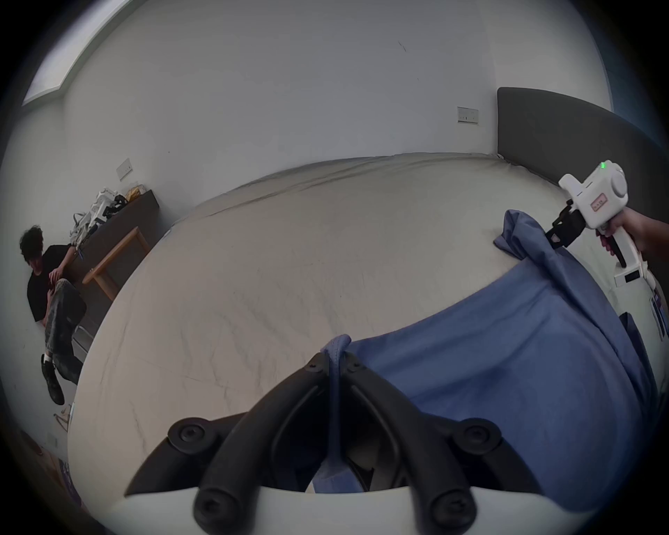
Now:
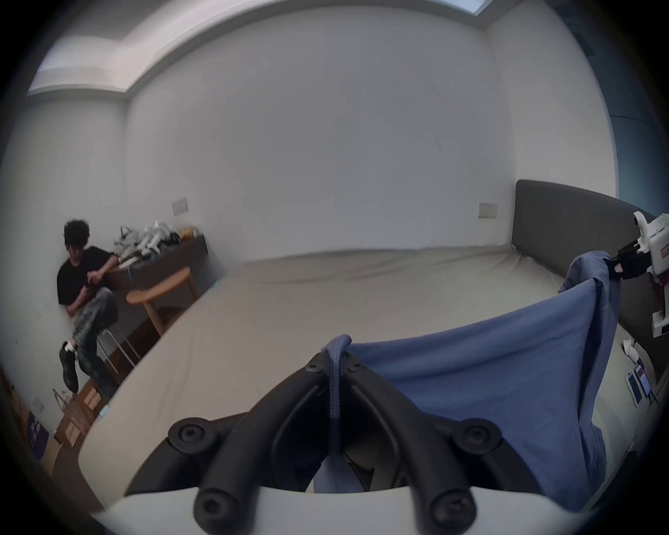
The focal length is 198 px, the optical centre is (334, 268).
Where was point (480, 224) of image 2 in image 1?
[460, 129]
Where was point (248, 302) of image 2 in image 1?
[192, 238]
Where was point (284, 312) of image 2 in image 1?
[228, 235]
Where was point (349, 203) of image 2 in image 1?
[303, 111]
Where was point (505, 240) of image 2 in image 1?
[491, 149]
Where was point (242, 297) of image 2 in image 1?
[188, 235]
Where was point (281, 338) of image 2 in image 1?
[219, 263]
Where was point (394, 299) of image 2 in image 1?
[366, 195]
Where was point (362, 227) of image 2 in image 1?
[321, 136]
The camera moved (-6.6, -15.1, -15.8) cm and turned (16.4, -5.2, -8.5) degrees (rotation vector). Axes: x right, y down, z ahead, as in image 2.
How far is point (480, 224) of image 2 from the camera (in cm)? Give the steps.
Same point in image 1: (460, 129)
Lens distortion: too large to triangulate
Depth by eye ≈ 109.9 cm
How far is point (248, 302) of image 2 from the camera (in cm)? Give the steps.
Same point in image 1: (192, 238)
Lens distortion: too large to triangulate
Depth by eye ≈ 79.7 cm
